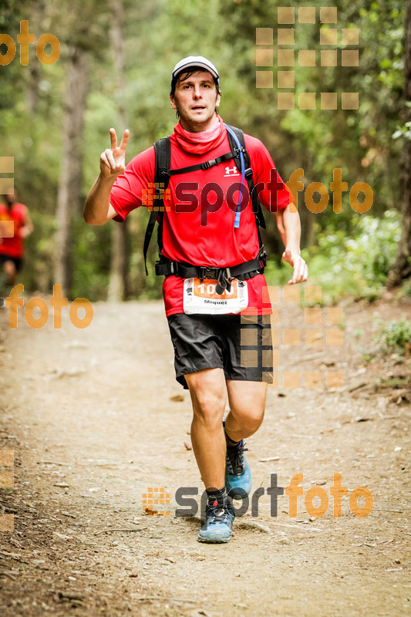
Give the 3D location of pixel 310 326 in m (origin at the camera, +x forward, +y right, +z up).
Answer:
(9.27, 1.46, -0.25)

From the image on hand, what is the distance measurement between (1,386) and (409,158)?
568 cm

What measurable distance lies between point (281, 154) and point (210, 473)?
1653 centimetres

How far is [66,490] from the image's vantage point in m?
4.39

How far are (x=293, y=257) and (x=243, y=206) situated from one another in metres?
0.42

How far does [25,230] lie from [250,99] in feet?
28.2

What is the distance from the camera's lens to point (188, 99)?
3838mm

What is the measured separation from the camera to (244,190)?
3.86 m

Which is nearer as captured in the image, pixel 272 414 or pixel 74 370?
pixel 272 414

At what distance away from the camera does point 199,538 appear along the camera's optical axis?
12.1 ft

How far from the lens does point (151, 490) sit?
4527 mm

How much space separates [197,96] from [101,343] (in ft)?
21.3

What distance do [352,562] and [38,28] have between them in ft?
61.3

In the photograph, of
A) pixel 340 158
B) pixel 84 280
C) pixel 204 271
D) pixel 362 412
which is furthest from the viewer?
pixel 84 280

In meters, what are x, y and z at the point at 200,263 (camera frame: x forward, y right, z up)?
(3.78, -0.03, 0.26)

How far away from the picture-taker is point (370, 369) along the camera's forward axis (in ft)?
23.4

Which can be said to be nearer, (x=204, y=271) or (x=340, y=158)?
(x=204, y=271)

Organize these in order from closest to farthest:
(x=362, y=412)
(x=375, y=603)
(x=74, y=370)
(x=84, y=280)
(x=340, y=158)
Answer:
1. (x=375, y=603)
2. (x=362, y=412)
3. (x=74, y=370)
4. (x=340, y=158)
5. (x=84, y=280)

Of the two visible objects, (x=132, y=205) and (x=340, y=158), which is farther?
(x=340, y=158)

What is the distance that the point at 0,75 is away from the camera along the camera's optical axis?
1352 cm

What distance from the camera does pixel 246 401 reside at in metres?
3.89

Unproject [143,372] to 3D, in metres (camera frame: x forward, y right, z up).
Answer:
(8.30, -0.78, -0.81)

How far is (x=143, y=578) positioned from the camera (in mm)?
3072
